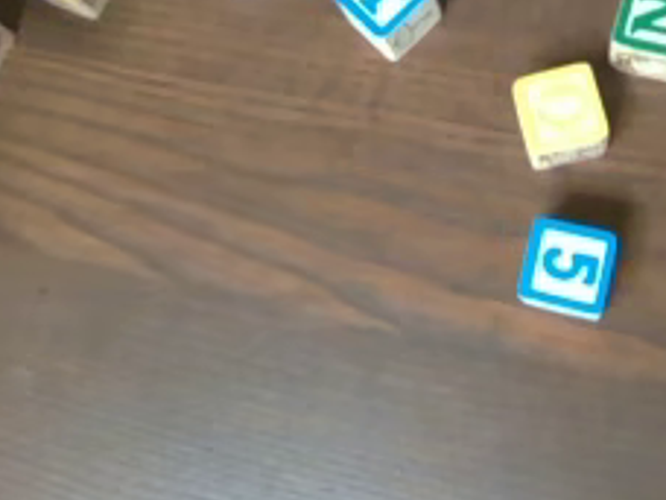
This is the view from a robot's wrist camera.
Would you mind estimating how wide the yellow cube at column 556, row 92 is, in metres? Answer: 0.031 m
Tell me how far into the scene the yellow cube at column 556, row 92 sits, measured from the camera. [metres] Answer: 0.356 m
